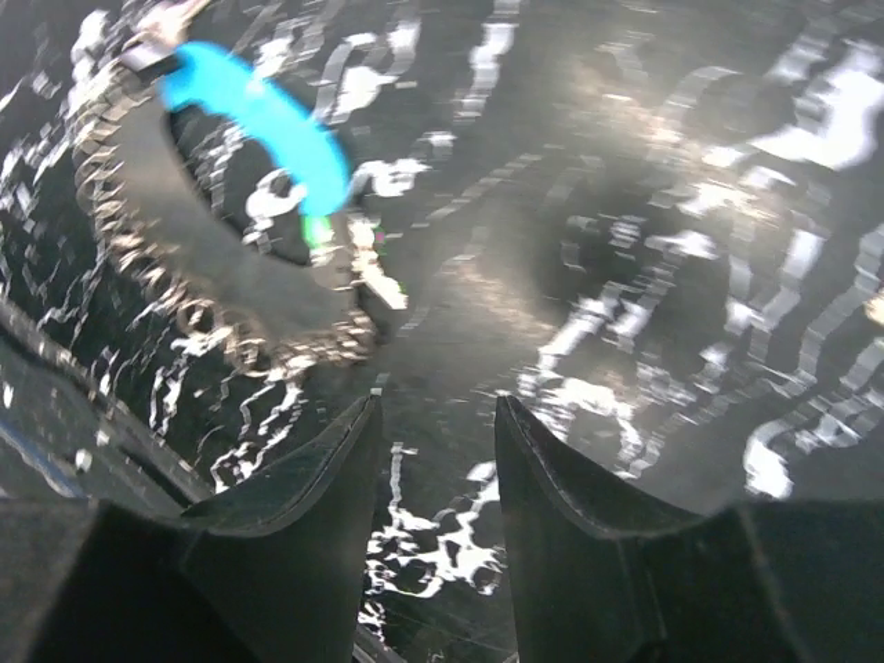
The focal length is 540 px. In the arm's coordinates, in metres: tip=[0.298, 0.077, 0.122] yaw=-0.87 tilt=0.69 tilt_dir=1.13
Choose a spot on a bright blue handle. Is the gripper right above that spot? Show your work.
Bright blue handle: pixel (216, 82)
Going straight down, the gripper lands at: (515, 325)
Gap right in the picture ≈ -0.150 m
Gap up in the picture ≈ 0.112 m
Picture right, in the arm's axes = (cos(yaw), sin(yaw)) = (cos(-0.87), sin(-0.87)) = (0.645, -0.764)
Picture up, in the arm's axes = (-sin(yaw), cos(yaw)) = (0.764, 0.645)
Move = gap right * picture right + gap up * picture up = -0.150 * (0.645, -0.764) + 0.112 * (0.764, 0.645) = (-0.011, 0.187) m
Target = tip + move = (0.298, 0.077) + (-0.011, 0.187) = (0.287, 0.264) m
Length of the move = sqrt((-0.011)^2 + 0.187^2) = 0.187 m
Lined up (within 0.02 m)? 0.187 >= 0.02, so no
